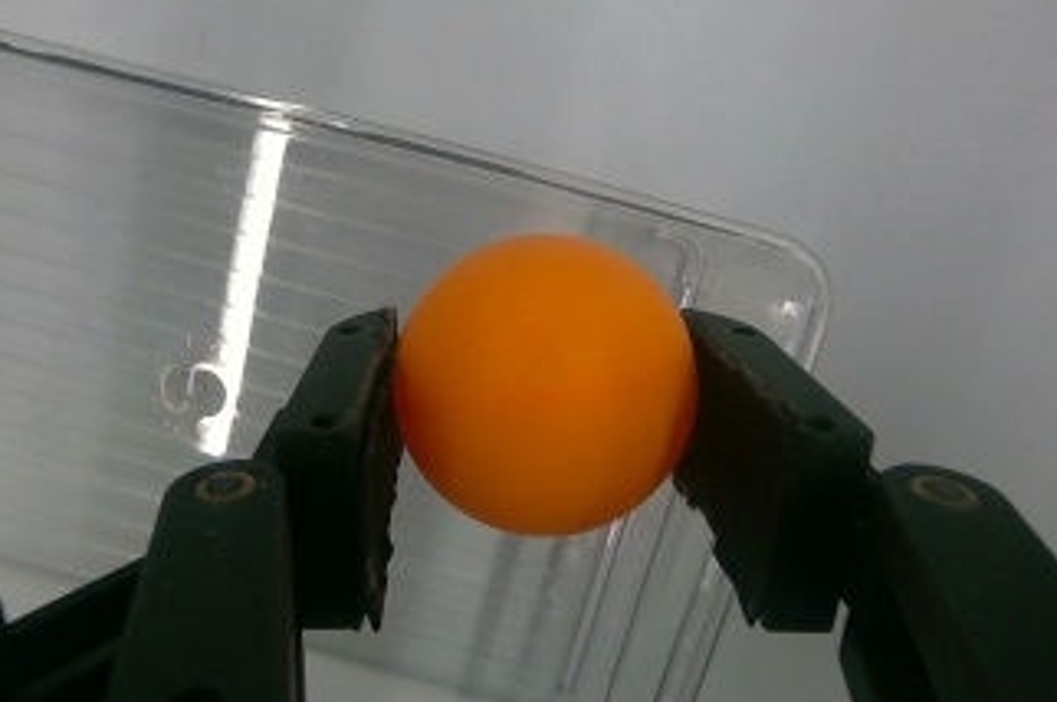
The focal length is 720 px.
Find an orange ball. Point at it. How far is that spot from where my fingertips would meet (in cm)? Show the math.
Where the fingertips would meet: at (536, 369), depth ~ 11.4 cm
Orange ball: at (546, 375), depth ~ 7.6 cm
Ahead = object depth - fingertip depth = 7.6 - 11.4 = -3.8 cm
Right of the fingertips ~ -0.2 cm
Down from the fingertips ~ -0.2 cm
Total distance = sqrt(ahead**2 + right**2 + down**2) = sqrt((-3.8)**2 + (-0.2)**2 + (-0.2)**2) = 3.8 cm
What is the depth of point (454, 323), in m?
0.08
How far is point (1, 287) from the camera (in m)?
0.21
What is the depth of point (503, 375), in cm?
7.6
